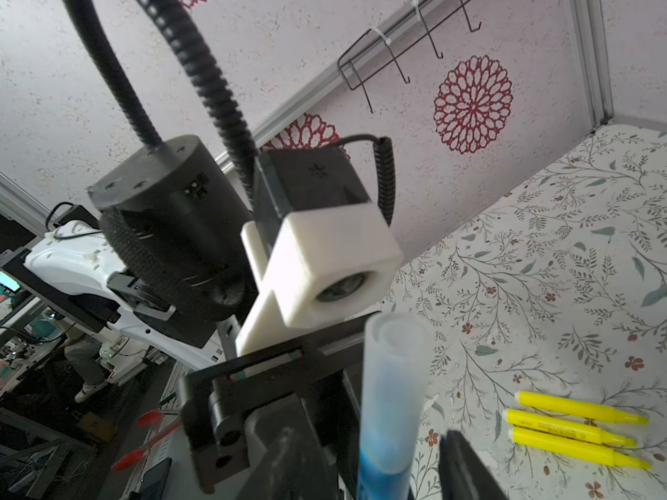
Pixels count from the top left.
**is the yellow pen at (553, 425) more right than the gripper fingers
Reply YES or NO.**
YES

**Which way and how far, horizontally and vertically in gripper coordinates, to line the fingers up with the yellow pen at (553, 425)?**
0.200 m to the right, then 0.214 m down

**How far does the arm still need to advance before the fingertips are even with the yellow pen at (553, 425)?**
Roughly 0.182 m

